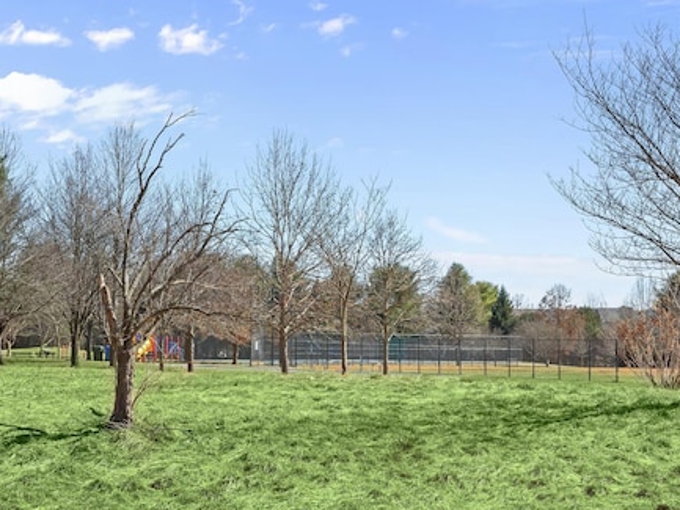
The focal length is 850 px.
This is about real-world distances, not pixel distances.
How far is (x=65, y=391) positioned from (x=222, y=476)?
6040mm

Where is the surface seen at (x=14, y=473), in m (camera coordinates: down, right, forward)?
(2.33, -3.48, 8.85)

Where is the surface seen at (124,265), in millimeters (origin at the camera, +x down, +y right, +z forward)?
(137, -2662, 10411)

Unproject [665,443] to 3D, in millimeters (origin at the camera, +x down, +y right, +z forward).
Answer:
(2229, 3836, 10031)

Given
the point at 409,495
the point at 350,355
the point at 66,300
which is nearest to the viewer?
the point at 409,495

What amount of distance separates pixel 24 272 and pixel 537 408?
62.6 ft

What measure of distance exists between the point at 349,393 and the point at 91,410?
3.83m

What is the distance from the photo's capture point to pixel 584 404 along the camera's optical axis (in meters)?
12.0

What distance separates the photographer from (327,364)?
3689cm

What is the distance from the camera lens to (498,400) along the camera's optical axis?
39.2 feet

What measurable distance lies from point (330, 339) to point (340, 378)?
24436 millimetres

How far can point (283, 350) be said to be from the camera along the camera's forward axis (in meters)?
23.6

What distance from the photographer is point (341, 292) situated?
25210mm

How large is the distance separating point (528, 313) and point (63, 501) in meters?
60.9

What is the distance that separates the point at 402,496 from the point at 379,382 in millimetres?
5838

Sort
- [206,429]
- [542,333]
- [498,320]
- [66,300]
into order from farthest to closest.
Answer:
[498,320] > [542,333] > [66,300] > [206,429]

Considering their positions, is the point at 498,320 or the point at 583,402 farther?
the point at 498,320

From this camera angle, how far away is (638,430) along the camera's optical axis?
10585 mm

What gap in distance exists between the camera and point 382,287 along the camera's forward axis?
28.7 meters

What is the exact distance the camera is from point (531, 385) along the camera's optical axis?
13.5m

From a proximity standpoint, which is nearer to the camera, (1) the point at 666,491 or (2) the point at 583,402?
(1) the point at 666,491

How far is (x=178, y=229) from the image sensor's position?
24.2 meters

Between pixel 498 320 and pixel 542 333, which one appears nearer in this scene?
pixel 542 333
